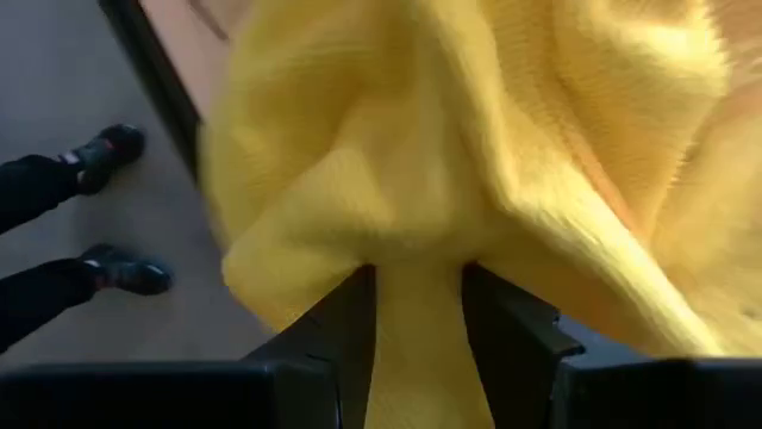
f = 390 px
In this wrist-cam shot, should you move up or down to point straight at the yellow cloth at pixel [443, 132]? up
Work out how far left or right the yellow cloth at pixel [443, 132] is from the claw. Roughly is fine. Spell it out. three millimetres right
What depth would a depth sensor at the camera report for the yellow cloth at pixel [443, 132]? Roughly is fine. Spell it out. eighty-nine millimetres
